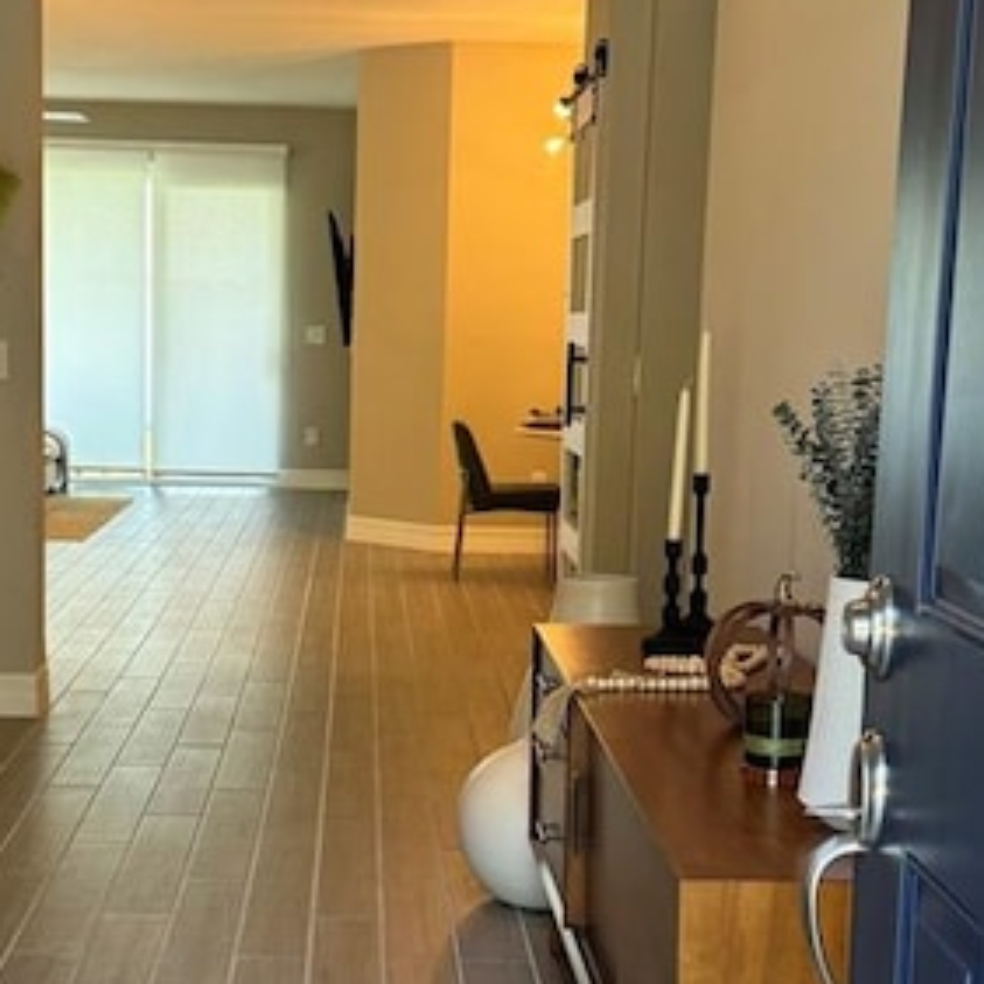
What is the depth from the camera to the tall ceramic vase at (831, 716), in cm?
250.0
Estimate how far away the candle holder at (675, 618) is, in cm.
371.1
